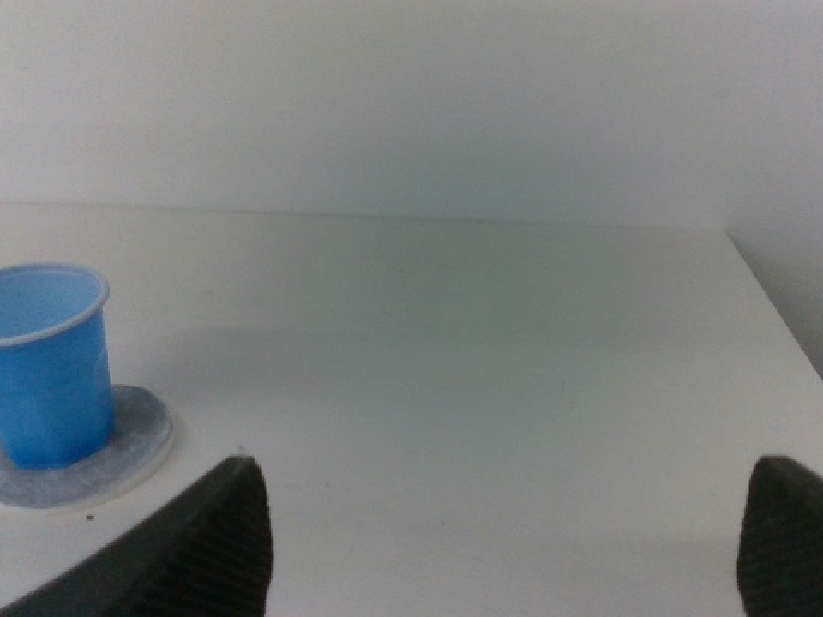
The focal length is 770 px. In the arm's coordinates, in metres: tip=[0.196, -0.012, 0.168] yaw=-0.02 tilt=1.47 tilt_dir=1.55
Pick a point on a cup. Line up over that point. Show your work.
Cup: pixel (35, 364)
Where the gripper would land: below the picture
Offset right in the picture ≈ -0.185 m
Offset up in the picture ≈ 0.187 m
Picture right, in the arm's axes = (cos(yaw), sin(yaw)) = (cos(-0.02), sin(-0.02)) = (1.000, -0.020)
Picture up, in the arm's axes = (-sin(yaw), cos(yaw)) = (0.020, 1.000)
Move = offset right × picture right + offset up × picture up = -0.185 × (1.000, -0.020) + 0.187 × (0.020, 1.000) = (-0.181, 0.191) m
Target = tip + move = (0.196, -0.012) + (-0.181, 0.191) = (0.015, 0.179) m
Length of the move = √((-0.181)² + 0.191²) = 0.263 m
Lined up before moving (within 0.02 m)? 0.263 ≥ 0.02, so no
